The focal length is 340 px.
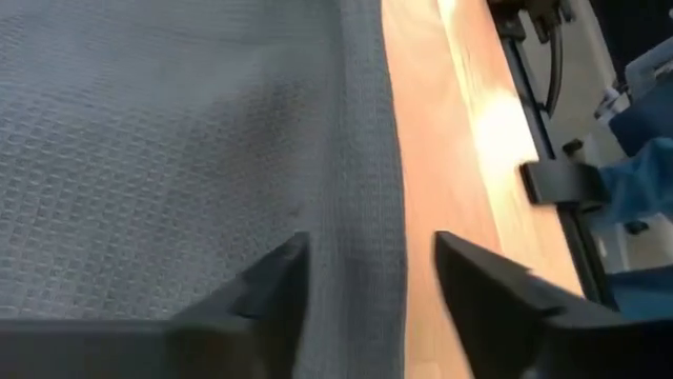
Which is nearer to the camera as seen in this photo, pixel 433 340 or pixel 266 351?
pixel 266 351

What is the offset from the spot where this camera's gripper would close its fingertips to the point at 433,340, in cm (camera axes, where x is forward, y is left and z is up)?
(5.2, -3.5, -5.1)

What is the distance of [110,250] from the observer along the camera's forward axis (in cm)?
13.4

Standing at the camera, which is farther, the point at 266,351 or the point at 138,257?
the point at 138,257

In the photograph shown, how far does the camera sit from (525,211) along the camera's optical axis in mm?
213

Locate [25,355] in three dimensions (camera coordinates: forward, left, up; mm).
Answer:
(35, 33, -17)

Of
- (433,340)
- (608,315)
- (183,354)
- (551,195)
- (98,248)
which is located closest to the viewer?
(183,354)

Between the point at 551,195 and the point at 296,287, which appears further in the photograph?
the point at 551,195

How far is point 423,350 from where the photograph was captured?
6.22 inches

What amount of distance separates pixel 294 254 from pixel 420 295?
0.10 metres

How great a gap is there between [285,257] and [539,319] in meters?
0.06

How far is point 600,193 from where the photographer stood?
0.723 ft

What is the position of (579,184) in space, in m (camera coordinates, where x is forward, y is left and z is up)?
(0.218, -0.155, 0.005)

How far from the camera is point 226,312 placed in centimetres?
6.0

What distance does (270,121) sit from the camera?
17.8cm

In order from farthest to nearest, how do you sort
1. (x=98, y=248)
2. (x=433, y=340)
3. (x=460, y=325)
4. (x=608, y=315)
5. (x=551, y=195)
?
(x=551, y=195)
(x=433, y=340)
(x=98, y=248)
(x=460, y=325)
(x=608, y=315)

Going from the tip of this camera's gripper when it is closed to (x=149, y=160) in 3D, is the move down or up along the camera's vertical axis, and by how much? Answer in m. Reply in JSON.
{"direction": "up", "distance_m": 0.033}

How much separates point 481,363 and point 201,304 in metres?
0.06

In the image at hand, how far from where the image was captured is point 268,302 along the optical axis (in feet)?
0.22

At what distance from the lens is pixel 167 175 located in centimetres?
15.0

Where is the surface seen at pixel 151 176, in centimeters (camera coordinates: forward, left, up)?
(14.8, 8.2, 0.7)

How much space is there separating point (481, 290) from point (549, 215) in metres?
0.17

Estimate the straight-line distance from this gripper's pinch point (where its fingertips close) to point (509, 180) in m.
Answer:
0.15

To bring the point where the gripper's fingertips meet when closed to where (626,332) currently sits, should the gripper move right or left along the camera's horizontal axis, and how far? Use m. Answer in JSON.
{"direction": "right", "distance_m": 0.027}

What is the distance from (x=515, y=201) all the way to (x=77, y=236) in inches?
9.04

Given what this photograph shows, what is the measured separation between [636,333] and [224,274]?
0.446 ft

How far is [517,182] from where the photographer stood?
0.723 feet
